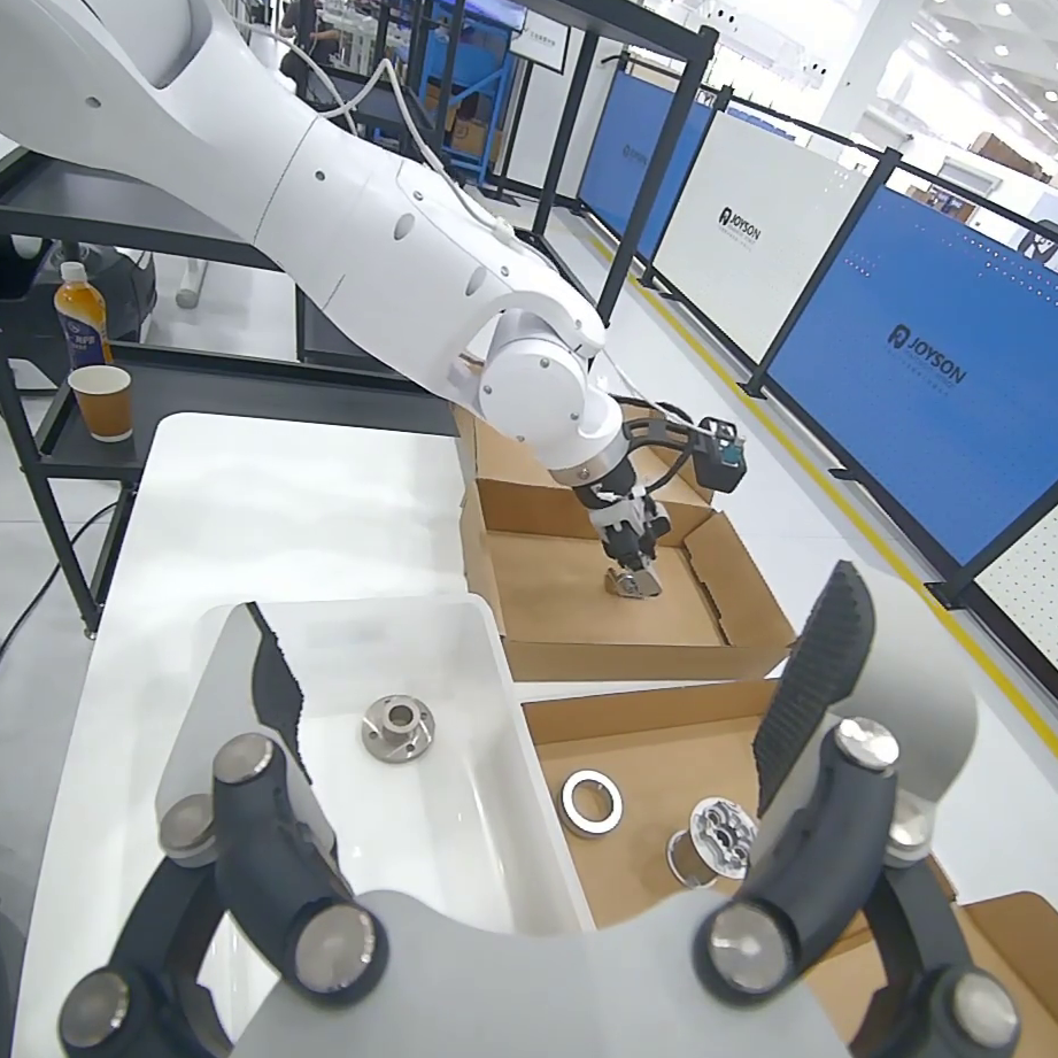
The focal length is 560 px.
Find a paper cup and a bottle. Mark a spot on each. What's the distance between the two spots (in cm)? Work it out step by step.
Paper cup: at (102, 387), depth ≈ 62.0 cm
Bottle: at (76, 303), depth ≈ 59.2 cm
Gap in the image plane ≈ 9.4 cm
Depth gap = 62.0 − 59.2 = 2.8 cm
Distance = √(gap in the image plane² + depth gap²) = √(9.4² + 2.8²) = 9.8 cm
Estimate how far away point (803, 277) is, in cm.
155.6
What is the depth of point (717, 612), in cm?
62.4
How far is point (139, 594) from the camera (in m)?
0.412
